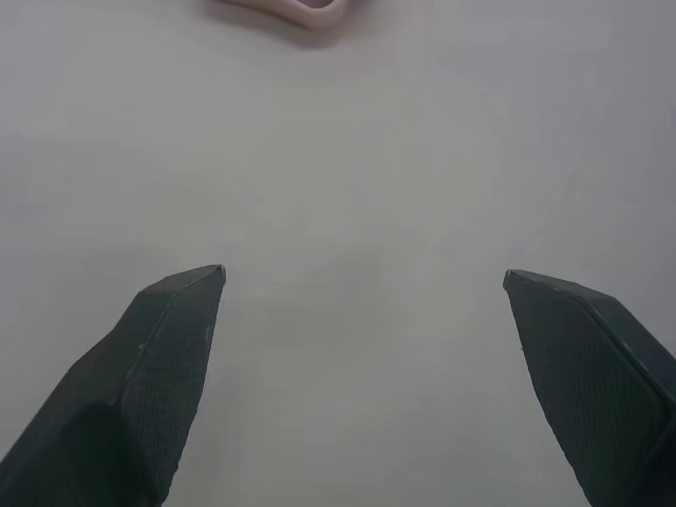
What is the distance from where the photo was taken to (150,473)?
0.06 metres

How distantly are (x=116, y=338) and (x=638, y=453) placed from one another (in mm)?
78

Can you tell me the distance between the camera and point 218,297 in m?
0.10

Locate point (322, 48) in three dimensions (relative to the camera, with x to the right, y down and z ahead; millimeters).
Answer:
(-7, -99, 199)

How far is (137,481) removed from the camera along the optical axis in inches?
2.37

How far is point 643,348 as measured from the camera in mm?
62

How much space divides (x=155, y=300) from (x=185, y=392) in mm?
18

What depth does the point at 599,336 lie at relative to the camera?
0.218 feet

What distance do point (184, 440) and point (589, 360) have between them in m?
0.07

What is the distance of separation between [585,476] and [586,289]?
0.106ft

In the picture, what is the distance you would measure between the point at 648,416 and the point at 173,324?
0.239 ft

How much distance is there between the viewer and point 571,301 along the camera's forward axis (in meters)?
0.07

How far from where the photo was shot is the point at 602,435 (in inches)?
2.54

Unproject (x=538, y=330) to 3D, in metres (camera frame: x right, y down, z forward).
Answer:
(0.041, 0.015, 0.084)

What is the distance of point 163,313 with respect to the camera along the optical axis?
2.65 inches

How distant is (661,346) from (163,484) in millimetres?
80

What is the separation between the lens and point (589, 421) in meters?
0.07

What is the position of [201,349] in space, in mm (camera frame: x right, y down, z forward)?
(-27, 19, 83)
